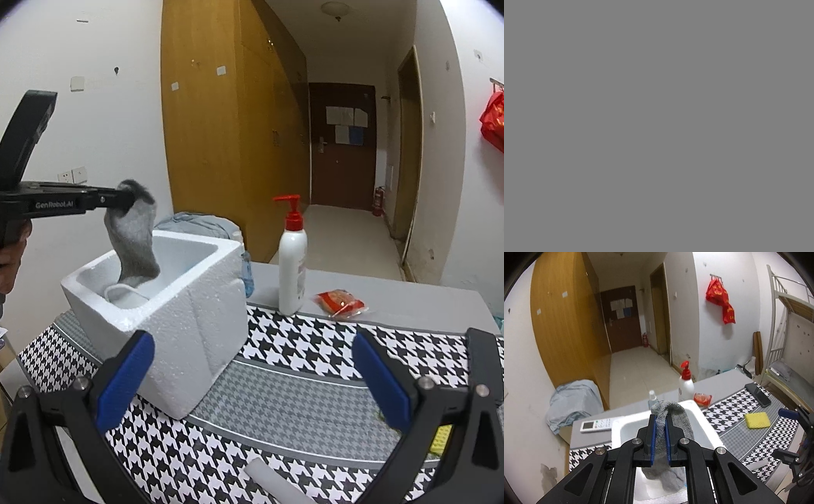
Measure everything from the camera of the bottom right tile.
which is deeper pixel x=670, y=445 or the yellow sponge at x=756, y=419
yellow sponge at x=756, y=419
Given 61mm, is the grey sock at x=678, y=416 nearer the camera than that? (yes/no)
no
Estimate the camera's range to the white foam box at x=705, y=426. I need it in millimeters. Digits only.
189
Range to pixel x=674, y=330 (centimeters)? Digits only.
183.1
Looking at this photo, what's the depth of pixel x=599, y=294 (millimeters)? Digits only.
2200
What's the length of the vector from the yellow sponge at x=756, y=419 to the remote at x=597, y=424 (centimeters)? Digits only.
60.2
